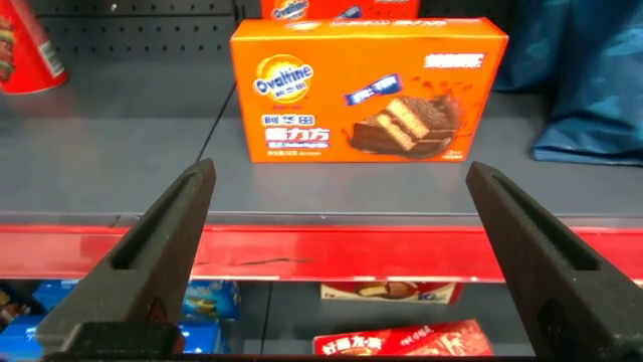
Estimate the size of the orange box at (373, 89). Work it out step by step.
Physical size ≈ 18.6 cm
Endpoints: (239, 91), (490, 89)
Size in the image = sqrt((490 - 239)^2 + (91 - 89)^2) = 251 px
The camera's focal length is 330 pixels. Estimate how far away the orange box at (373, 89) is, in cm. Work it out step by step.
Distance = focal length * physical size / size in the image = 330 * 18.6 / 251 = 24.5 cm
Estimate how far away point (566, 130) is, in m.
0.283
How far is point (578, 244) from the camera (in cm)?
8.2
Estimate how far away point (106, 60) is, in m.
0.463
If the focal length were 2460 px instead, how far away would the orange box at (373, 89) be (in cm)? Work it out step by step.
Distance = focal length * physical size / size in the image = 2460 * 18.6 / 251 = 182.3 cm
